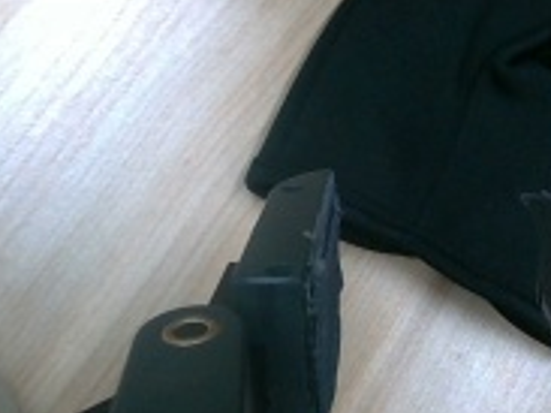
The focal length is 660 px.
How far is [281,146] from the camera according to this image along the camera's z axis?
0.534 ft

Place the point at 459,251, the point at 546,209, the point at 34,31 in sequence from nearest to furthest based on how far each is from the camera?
the point at 546,209, the point at 459,251, the point at 34,31

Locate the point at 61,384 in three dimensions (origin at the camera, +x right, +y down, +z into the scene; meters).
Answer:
(-0.046, 0.039, 0.153)

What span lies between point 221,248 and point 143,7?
0.07 m

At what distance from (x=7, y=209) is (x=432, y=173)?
9.9cm

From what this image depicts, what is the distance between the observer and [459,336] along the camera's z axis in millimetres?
156

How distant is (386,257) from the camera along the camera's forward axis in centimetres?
16.1

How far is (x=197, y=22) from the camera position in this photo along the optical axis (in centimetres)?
17.5

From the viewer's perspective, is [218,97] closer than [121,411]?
No

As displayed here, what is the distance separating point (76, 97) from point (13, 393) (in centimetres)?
6.9

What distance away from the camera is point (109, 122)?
0.551 feet

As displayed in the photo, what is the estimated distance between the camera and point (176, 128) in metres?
0.17

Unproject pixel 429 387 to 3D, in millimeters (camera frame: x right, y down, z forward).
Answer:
(37, 44, 153)

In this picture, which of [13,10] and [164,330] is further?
[13,10]

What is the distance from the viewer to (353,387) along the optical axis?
153 millimetres

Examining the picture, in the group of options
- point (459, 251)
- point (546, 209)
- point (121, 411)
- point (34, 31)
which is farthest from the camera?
point (34, 31)

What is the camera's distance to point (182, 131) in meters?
0.17

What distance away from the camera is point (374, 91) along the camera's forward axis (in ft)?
0.53

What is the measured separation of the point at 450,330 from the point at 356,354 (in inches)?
0.95

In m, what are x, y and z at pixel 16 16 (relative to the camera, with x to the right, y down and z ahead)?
(-0.061, -0.046, 0.174)

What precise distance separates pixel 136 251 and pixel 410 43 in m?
0.08

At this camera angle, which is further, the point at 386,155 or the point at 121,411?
the point at 386,155

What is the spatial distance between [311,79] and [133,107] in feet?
0.14
